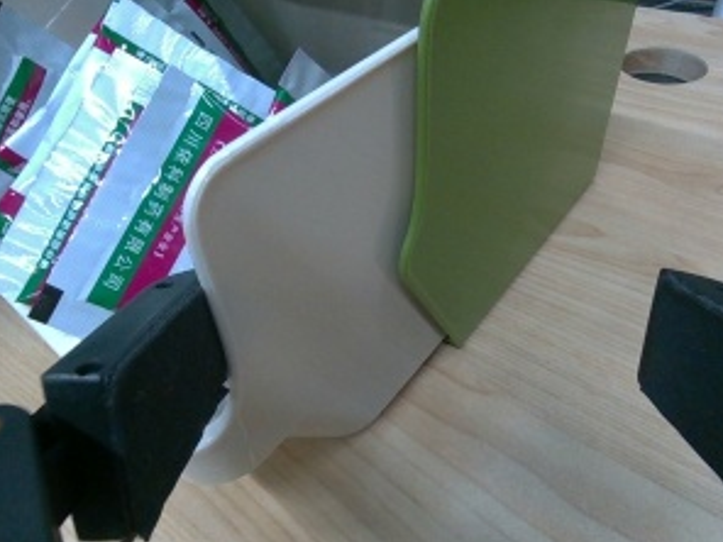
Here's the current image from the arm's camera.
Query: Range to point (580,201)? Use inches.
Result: around 9 inches
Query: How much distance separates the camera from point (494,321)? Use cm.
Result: around 20 centimeters
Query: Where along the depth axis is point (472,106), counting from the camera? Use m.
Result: around 0.12 meters
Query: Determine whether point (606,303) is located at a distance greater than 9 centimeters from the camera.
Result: yes
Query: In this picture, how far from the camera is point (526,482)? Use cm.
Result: around 15 centimeters
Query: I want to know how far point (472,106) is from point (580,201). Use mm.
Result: around 136 millimeters
